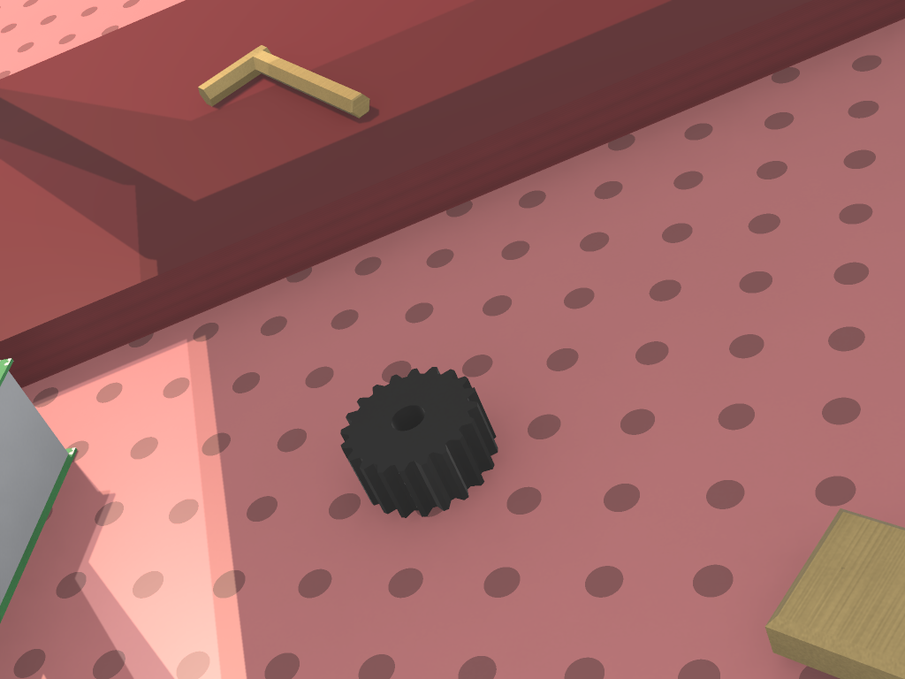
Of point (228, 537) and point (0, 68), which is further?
point (0, 68)

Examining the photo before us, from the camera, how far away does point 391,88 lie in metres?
0.438

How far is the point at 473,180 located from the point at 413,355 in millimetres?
67

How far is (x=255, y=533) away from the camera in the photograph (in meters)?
0.334

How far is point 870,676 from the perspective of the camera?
0.244 m

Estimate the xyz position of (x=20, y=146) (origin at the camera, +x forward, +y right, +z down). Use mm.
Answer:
(497, -153, -68)

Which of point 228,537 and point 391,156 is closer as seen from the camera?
point 228,537

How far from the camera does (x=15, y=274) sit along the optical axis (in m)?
0.430

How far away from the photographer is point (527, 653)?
0.922ft

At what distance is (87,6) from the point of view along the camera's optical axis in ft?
2.055

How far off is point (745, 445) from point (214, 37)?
0.289m

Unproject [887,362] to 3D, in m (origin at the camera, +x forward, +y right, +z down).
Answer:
(0.307, 0.095, 0.005)

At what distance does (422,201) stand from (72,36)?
10.58 inches

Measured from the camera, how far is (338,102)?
0.432 m

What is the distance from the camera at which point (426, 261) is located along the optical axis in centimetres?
39.3

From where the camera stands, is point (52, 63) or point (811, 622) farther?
point (52, 63)

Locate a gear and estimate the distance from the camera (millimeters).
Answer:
(420, 442), 315 millimeters

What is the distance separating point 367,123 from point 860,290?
166 millimetres
